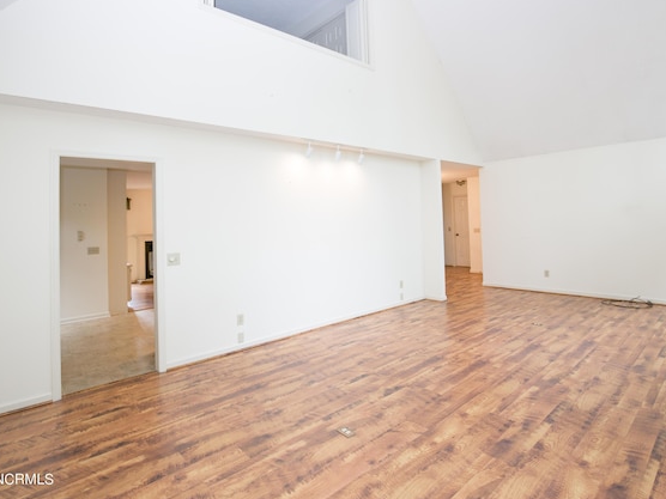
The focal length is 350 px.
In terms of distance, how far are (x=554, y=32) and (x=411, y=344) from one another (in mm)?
4483

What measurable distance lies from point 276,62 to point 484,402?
3.83 meters

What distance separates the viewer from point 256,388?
3.02m

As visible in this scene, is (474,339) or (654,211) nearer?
(474,339)

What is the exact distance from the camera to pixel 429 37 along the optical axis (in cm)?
568

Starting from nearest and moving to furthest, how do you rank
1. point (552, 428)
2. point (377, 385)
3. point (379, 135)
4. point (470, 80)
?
1. point (552, 428)
2. point (377, 385)
3. point (379, 135)
4. point (470, 80)

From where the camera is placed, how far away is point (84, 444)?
2.24 meters

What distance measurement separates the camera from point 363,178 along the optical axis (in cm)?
525

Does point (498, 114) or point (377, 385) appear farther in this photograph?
point (498, 114)

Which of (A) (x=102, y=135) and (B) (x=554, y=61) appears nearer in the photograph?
(A) (x=102, y=135)

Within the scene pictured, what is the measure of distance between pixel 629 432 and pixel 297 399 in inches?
87.6

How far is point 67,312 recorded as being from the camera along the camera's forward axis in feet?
17.3

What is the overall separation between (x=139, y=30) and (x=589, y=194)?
6.88m

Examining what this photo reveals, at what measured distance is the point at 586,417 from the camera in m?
2.46

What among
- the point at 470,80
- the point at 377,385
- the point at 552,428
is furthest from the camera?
the point at 470,80

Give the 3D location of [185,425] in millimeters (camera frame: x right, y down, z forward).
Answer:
(-1026, 1218, 2449)

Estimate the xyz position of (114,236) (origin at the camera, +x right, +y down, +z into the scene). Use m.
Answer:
(-3.58, -0.22, 5.75)

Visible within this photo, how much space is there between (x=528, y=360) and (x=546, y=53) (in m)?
4.24

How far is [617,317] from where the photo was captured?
16.0 feet

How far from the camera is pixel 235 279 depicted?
3.89m

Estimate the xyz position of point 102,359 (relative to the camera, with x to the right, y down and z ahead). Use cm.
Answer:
(-246, 117, 375)

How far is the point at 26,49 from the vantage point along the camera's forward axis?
253 cm

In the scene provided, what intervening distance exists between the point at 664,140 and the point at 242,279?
644cm
